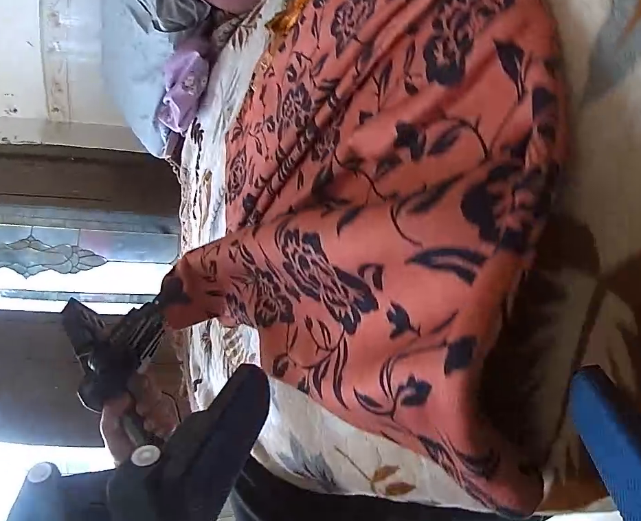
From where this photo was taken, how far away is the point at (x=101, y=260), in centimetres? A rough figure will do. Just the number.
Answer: 132
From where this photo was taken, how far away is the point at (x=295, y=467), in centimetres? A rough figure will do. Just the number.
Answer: 42
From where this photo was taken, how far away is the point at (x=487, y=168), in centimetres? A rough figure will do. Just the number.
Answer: 17
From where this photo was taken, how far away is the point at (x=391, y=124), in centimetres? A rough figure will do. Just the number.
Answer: 22
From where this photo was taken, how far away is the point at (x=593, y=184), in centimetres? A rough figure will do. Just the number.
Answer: 13
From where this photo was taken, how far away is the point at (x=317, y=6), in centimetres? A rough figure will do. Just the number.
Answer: 35
